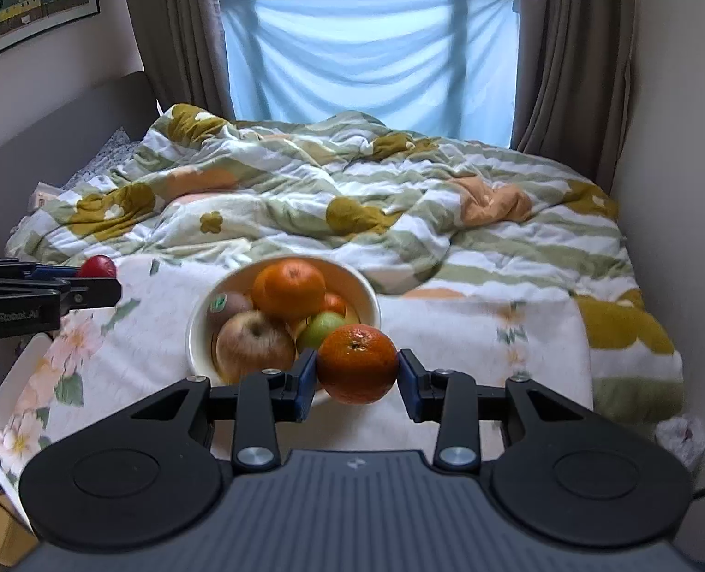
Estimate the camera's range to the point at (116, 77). Roughly 1120 mm.
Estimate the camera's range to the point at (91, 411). Roughly 283 mm.
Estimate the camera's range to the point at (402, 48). Roughly 1142 mm.
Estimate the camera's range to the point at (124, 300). Roughly 403 mm.
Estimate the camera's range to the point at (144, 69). Roughly 1209 mm.
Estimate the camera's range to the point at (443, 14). Roughly 990 mm.
